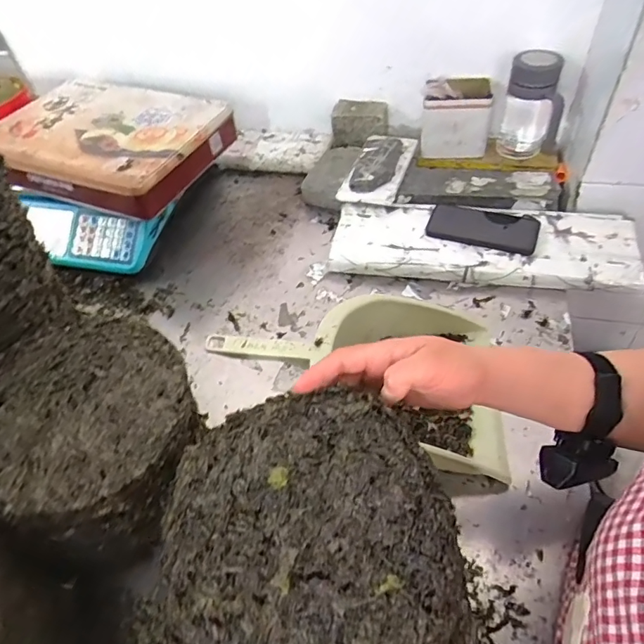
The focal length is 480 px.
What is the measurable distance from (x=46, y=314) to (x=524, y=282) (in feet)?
2.114

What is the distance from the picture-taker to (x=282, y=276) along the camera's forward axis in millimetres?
795

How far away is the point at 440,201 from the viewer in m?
0.841

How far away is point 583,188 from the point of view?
0.786m

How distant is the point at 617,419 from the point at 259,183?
0.821 m

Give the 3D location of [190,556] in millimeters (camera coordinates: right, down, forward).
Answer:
(-89, 160, 326)

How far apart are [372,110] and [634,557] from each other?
0.896 metres

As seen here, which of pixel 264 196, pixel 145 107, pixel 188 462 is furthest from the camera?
pixel 264 196

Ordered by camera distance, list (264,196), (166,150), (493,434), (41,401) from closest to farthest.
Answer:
(41,401) < (493,434) < (166,150) < (264,196)

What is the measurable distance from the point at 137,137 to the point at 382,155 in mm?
435

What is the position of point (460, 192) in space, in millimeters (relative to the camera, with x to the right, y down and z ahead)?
(242, -226, 838)

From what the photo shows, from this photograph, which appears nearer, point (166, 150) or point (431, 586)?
point (431, 586)

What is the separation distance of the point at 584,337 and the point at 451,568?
892 mm

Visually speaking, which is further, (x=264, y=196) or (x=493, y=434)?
(x=264, y=196)

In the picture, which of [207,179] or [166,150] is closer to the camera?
[166,150]

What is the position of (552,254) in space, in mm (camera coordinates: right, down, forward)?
(355, -104, 734)

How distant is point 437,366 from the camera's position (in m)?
0.343

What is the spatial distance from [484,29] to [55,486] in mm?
871

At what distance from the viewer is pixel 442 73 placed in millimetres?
921

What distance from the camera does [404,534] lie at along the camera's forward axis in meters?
0.307

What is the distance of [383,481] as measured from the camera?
1.068 feet

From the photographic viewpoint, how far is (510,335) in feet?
2.204

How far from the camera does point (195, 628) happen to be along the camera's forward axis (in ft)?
0.977
